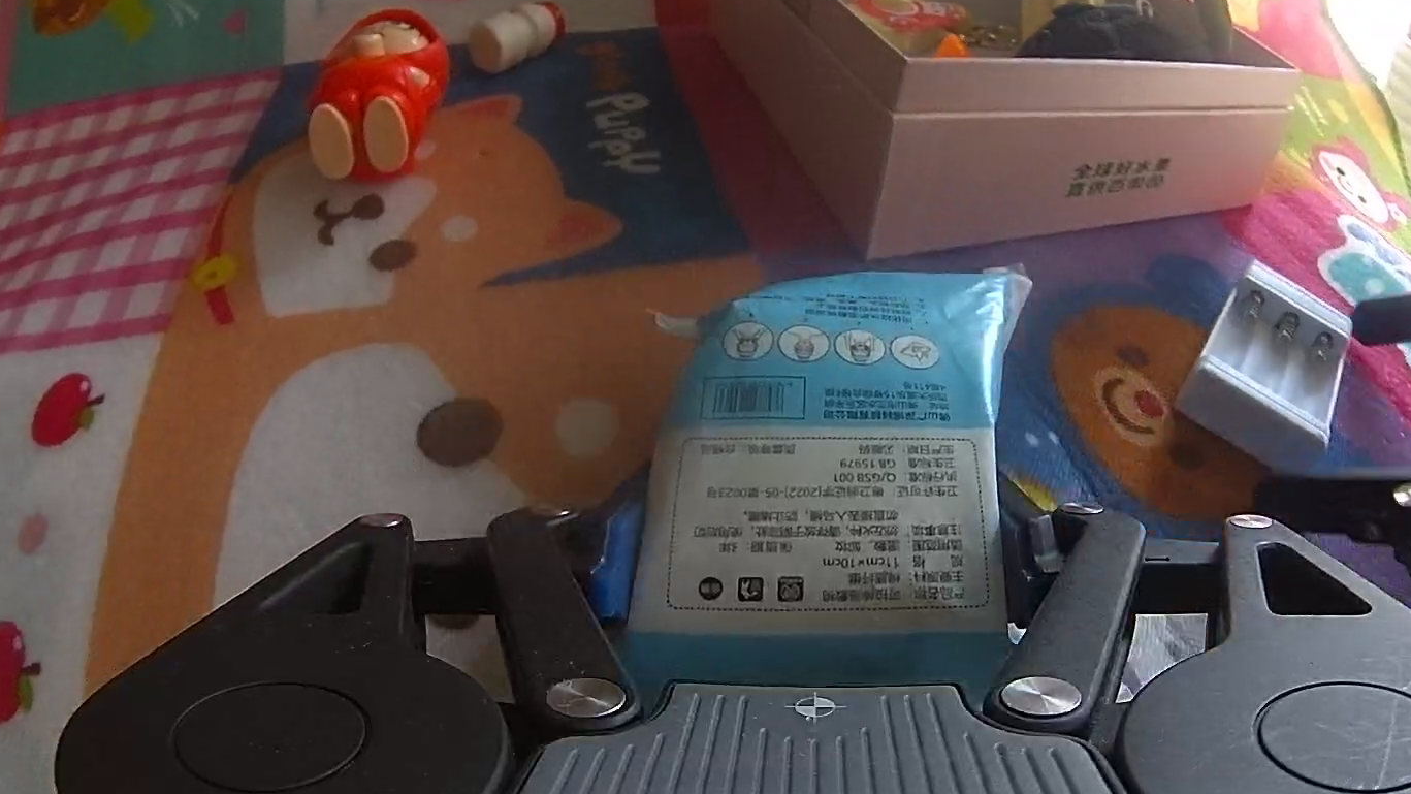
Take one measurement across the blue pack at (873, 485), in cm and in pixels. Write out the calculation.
Real size ≈ 5.2 cm
Opposite edges: (652, 472), (996, 493)
Apparent size = √((996 - 652)² + (493 - 472)²) = 345 px
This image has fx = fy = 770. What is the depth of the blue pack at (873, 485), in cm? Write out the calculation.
Distance = focal length · real size / apparent size = 770 · 5.2 / 345 = 11.6 cm
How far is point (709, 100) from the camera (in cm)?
32.0
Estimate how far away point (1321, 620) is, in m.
0.064
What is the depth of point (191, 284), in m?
0.199
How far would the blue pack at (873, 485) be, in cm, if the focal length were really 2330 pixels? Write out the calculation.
Distance = focal length · real size / apparent size = 2330 · 5.2 / 345 = 35.1 cm
